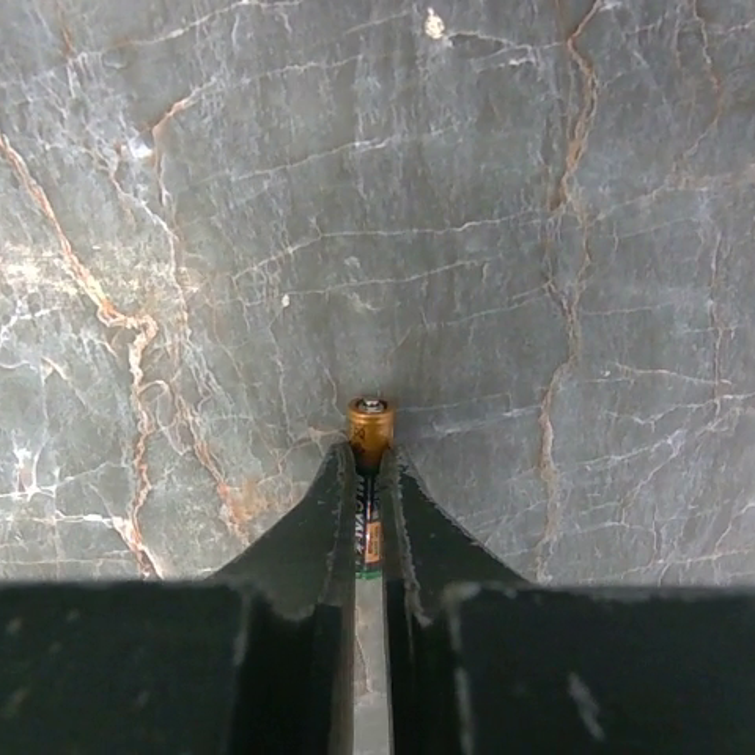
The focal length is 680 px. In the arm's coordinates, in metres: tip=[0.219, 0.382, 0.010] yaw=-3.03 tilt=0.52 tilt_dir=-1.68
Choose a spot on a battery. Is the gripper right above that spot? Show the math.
Battery: pixel (370, 416)
Where the gripper would land: (367, 447)
Error right in the picture ≈ 0.000 m
Error up in the picture ≈ 0.010 m
Picture right, in the arm's axes = (cos(yaw), sin(yaw)) = (cos(-3.03), sin(-3.03)) = (-0.994, -0.111)
Picture up, in the arm's axes = (-sin(yaw), cos(yaw)) = (0.111, -0.994)
Move = error right × picture right + error up × picture up = 0.000 × (-0.994, -0.111) + 0.010 × (0.111, -0.994) = (0.001, -0.010) m
Target = tip + move = (0.219, 0.382) + (0.001, -0.010) = (0.220, 0.372) m
Length of the move = √(0.001² + (-0.010)²) = 0.010 m
Lined up (within 0.02 m)? 0.010 < 0.02, so yes
